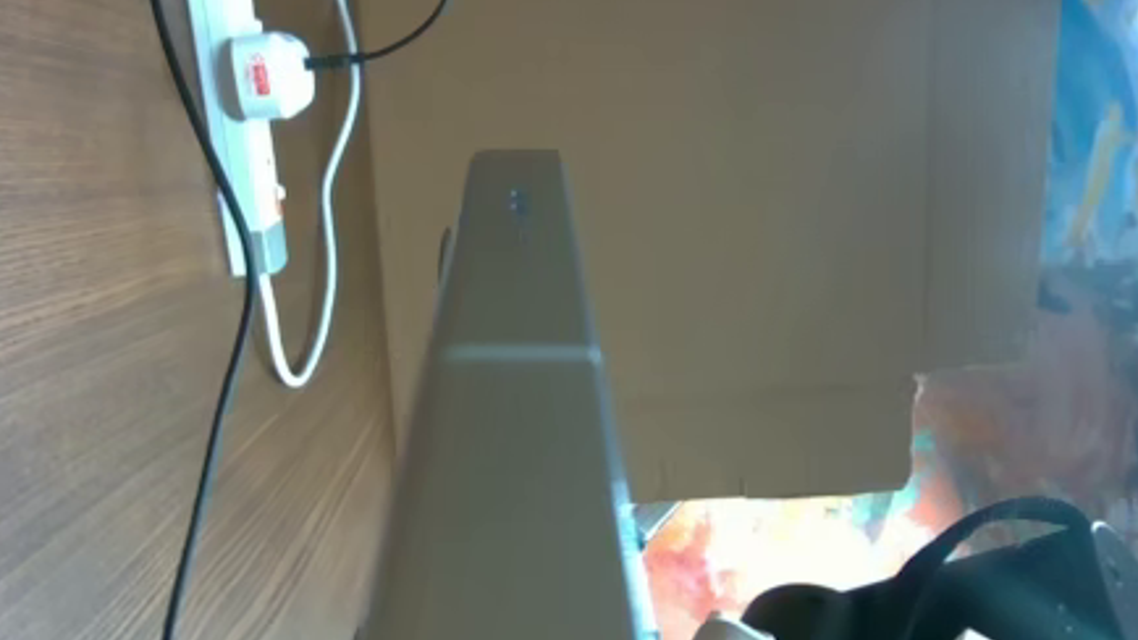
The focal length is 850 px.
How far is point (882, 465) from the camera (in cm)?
106.0
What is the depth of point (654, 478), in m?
1.056
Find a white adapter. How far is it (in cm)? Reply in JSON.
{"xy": [250, 61], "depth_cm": 48.6}
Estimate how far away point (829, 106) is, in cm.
93.0
